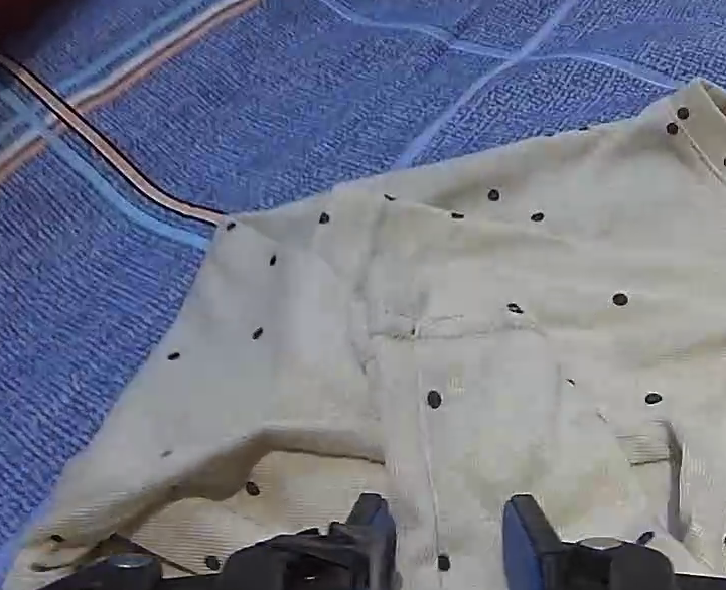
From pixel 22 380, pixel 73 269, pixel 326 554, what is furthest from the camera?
pixel 73 269

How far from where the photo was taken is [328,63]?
35.3 centimetres

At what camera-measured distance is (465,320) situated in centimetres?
19.0

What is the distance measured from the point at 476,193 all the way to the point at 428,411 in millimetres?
113

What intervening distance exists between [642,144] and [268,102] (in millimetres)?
174

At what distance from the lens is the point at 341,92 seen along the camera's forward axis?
1.111 feet

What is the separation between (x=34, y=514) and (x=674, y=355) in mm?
184

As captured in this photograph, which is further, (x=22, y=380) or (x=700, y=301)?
(x=22, y=380)

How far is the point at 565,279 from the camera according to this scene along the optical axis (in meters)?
0.213

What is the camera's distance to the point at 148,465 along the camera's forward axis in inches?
6.15

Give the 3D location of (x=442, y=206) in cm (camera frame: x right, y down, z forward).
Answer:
(2.6, -2.9, 24.6)

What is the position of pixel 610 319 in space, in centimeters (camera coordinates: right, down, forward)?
(6.8, 0.6, 19.8)

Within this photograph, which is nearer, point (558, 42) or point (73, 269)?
point (73, 269)

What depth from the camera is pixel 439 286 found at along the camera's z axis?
0.207 m

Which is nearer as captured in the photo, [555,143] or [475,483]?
[475,483]

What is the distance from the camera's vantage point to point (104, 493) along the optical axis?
151 mm

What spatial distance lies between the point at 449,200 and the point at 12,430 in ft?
0.536

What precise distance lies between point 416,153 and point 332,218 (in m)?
0.080

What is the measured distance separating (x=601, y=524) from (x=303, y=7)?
1.065 feet

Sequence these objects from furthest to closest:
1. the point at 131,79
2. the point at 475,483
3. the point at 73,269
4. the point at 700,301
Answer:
the point at 131,79
the point at 73,269
the point at 700,301
the point at 475,483

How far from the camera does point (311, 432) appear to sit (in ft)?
0.515

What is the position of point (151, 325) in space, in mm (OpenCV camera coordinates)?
(-73, 10, 251)

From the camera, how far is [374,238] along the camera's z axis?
22.3 centimetres
